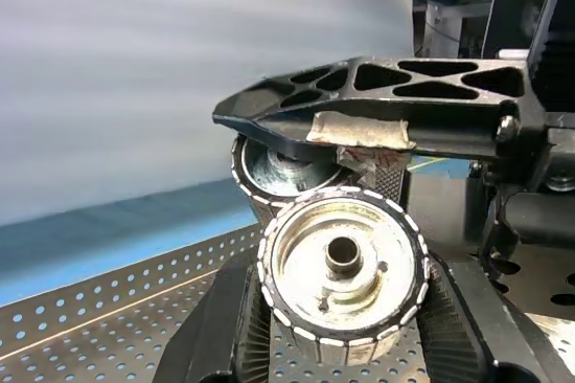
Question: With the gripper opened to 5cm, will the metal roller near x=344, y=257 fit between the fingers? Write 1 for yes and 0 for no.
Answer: 1

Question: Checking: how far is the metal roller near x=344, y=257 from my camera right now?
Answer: About 0.09m from the camera.

